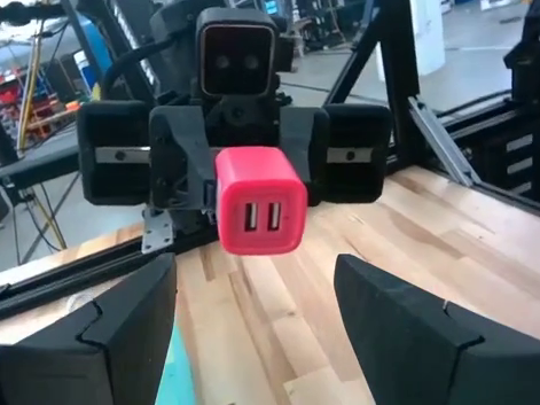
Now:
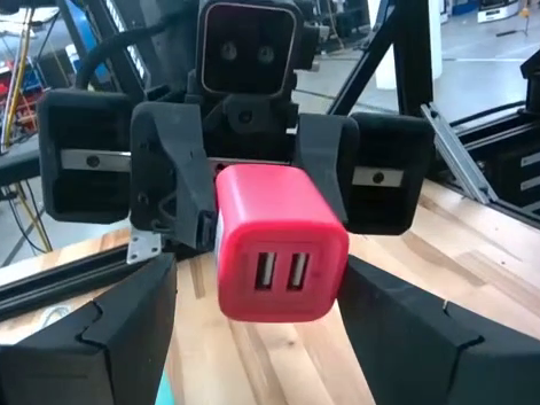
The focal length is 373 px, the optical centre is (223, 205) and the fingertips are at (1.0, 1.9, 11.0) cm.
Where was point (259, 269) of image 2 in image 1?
[246, 215]
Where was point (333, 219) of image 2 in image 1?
[295, 178]
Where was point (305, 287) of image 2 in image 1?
[280, 227]
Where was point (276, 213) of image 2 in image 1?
[256, 176]
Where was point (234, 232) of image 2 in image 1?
[227, 189]
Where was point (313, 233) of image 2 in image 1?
[282, 187]
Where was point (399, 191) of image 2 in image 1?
[369, 166]
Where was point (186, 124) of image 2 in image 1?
[192, 121]
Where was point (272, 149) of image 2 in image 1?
[261, 137]
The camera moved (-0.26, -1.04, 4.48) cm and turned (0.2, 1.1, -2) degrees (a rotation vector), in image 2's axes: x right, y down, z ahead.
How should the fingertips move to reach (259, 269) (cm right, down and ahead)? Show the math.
Same point in image 1: (246, 215)
Lens distortion: small
Corrected for the turn = (246, 215) rotated by (-0.2, -1.1, 2) degrees = (238, 217)
Parallax in y = 217 - 269 = -52 px
Pixels from centre = 217 - 205 = 12 px
Depth = (focal length · move down - pixels from centre · move ahead) / parallax = (373 · (-1.04) - 12 · 4.48) / (-52) = (-387.92 - 53.76) / (-52) = -441.68 / (-52) = 8.5 cm
Right of the camera = (x - centre x) · depth / focal length = (259 - 223) · 8.5 / 373 = 0.8 cm
Down from the camera = (y - centre y) · depth / focal length = (269 - 205) · 8.5 / 373 = 1.5 cm
From the fingertips = (right, down, depth) - fingertips = (0.8, 1.5, 8.5) - (1.0, 1.9, 11.0) = (-0.2, -0.4, -2.5) cm
Between the fingers? maybe
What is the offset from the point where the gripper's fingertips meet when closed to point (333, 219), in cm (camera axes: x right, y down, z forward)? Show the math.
Same point in image 1: (295, 178)
Lens distortion: small
Corrected for the turn = (295, 178) rotated by (-0.2, -1.1, 2) degrees = (288, 182)
Parallax in x = 288 - 333 = -45 px
Pixels from centre = 288 - 223 = 65 px
Depth = (focal length · move right - pixels from centre · move ahead) / parallax = (373 · (-0.26) - 65 · 4.48) / (-45) = (-96.98 - 291.2) / (-45) = -388.18 / (-45) = 8.6 cm
Right of the camera = (x - centre x) · depth / focal length = (333 - 223) · 8.6 / 373 = 2.5 cm
Down from the camera = (y - centre y) · depth / focal length = (219 - 205) · 8.6 / 373 = 0.3 cm
From the fingertips = (right, down, depth) - fingertips = (2.5, 0.3, 8.6) - (1.0, 1.9, 11.0) = (1.5, -1.6, -2.4) cm
Between the fingers? no
